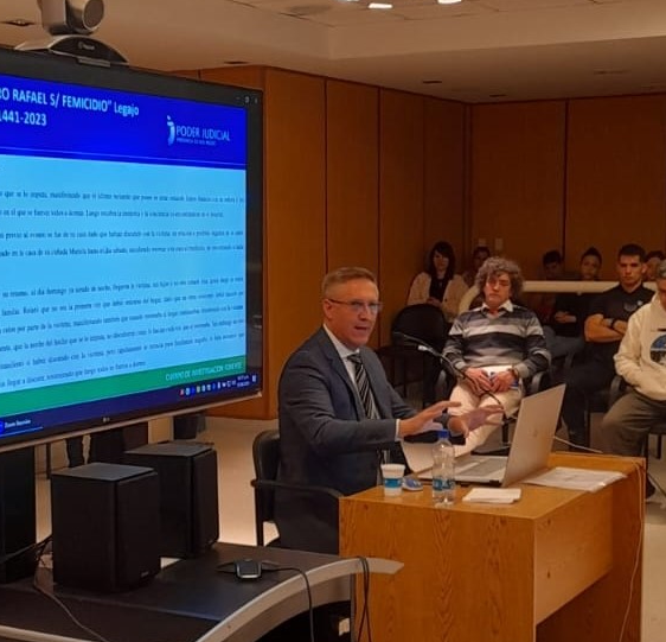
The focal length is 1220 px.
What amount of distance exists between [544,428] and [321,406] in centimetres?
71

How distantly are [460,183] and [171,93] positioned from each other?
397 inches

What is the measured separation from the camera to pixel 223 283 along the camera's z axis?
2.51 m

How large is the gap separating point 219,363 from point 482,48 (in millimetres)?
6285

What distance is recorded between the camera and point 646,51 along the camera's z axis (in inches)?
338

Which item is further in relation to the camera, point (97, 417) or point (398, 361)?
point (398, 361)

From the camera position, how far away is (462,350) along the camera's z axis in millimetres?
6878

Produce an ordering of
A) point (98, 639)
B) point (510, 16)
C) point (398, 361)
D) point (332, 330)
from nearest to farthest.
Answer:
point (98, 639)
point (332, 330)
point (510, 16)
point (398, 361)

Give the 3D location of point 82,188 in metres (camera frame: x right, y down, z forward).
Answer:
(-0.44, -0.23, 2.15)

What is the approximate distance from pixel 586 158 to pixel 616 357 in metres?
5.62

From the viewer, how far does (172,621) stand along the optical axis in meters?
2.03

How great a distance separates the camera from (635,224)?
38.0ft

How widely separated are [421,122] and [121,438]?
29.5 ft

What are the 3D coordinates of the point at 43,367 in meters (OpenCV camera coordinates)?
(-0.50, 0.08, 2.10)

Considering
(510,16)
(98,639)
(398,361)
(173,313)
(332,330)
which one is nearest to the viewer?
(98,639)

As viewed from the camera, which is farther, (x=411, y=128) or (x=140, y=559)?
(x=411, y=128)

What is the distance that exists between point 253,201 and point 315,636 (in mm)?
910

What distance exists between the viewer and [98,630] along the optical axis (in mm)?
2046

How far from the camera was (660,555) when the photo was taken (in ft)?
17.9

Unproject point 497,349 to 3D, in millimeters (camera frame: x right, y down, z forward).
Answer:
(908, 158, 6775)

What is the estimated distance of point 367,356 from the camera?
13.8 feet

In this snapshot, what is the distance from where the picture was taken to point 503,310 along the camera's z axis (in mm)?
6787

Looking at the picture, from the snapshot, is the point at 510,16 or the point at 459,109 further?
the point at 459,109
